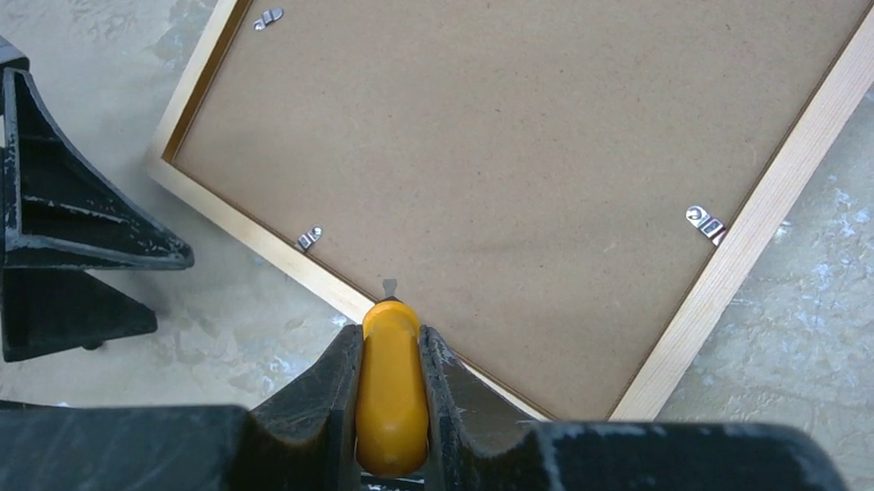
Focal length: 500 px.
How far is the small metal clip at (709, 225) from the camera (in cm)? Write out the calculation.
Physical size ≈ 1.9 cm
Edge pixels: (690, 207), (722, 237)
Size in the image = √((722 − 690)² + (237 − 207)²) = 44 px
Depth = focal length × physical size / size in the image = 500 × 1.9 / 44 = 21.6 cm
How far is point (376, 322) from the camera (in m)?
0.146
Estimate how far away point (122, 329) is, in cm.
30.6
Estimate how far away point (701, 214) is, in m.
0.220
